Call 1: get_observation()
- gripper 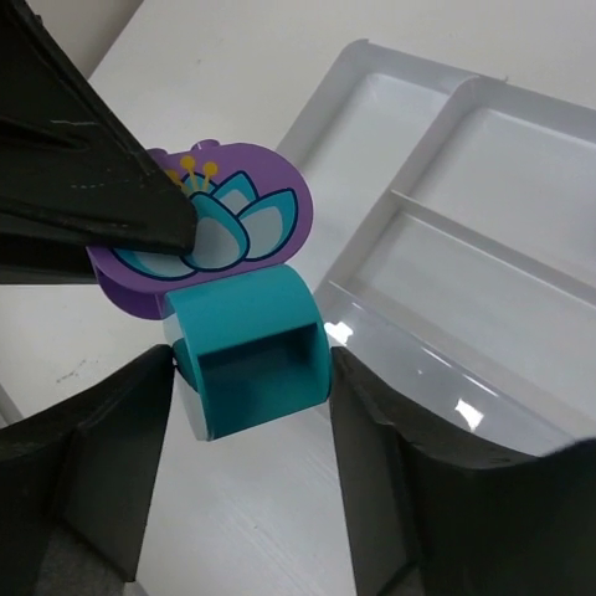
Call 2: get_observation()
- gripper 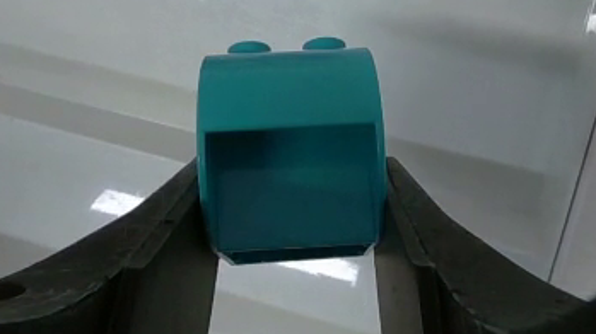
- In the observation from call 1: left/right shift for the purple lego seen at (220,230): 0.7 cm left.
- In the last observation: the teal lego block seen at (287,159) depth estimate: 12.2 cm.
